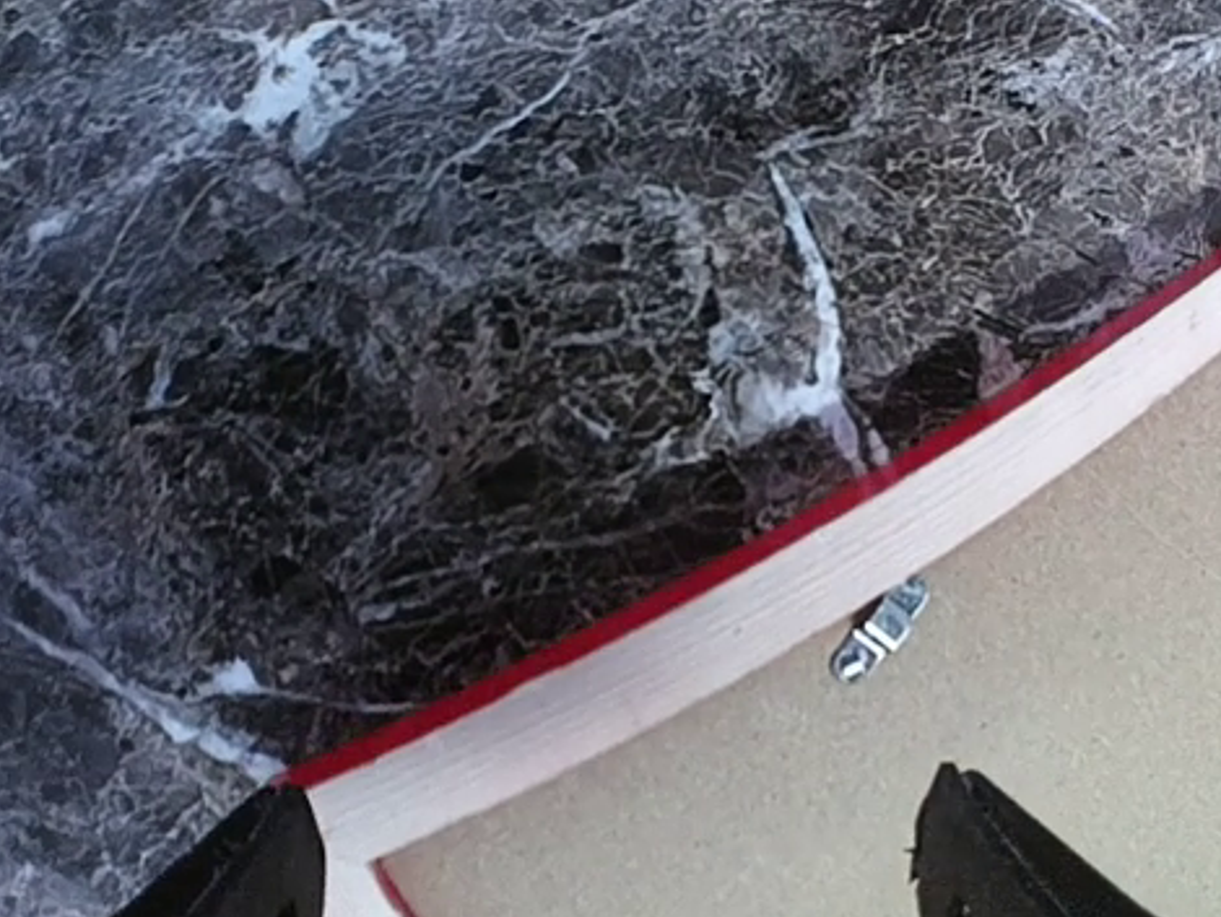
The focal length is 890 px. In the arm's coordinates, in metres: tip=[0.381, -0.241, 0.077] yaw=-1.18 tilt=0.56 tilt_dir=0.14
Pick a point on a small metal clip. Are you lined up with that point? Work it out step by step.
Small metal clip: at (887, 629)
Where the gripper would land: (565, 702)
Gap right in the image ≈ 0.062 m
Gap up in the image ≈ 0.010 m
Image right, in the arm's axes = (cos(yaw), sin(yaw)) = (cos(-1.18), sin(-1.18)) = (0.381, -0.925)
Image up, in the arm's axes = (-sin(yaw), cos(yaw)) = (0.925, 0.381)
Move = gap right · image right + gap up · image up = 0.062 · (0.381, -0.925) + 0.010 · (0.925, 0.381) = (0.033, -0.054) m
New position = tip + move = (0.381, -0.241) + (0.033, -0.054) = (0.414, -0.295) m
Distance to move = √(0.033² + (-0.054)²) = 0.063 m
Lined up (within 0.02 m)? 0.063 ≥ 0.02, so no
